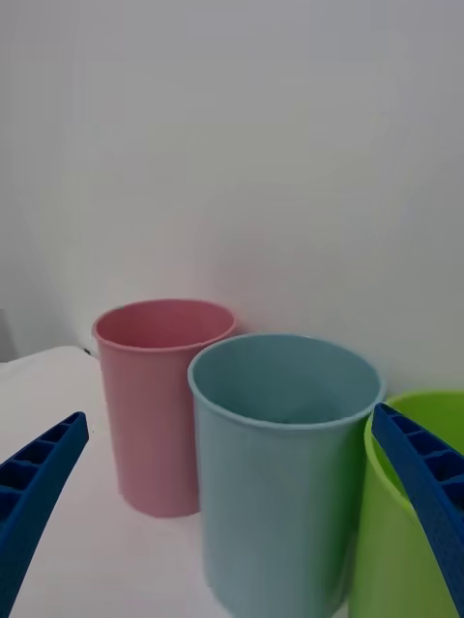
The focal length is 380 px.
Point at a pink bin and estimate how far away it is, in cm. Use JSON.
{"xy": [145, 359], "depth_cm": 36.9}
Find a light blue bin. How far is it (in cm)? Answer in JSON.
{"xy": [279, 445], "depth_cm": 25.9}
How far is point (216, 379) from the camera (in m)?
0.377
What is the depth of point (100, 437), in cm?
58.3
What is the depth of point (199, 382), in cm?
34.3
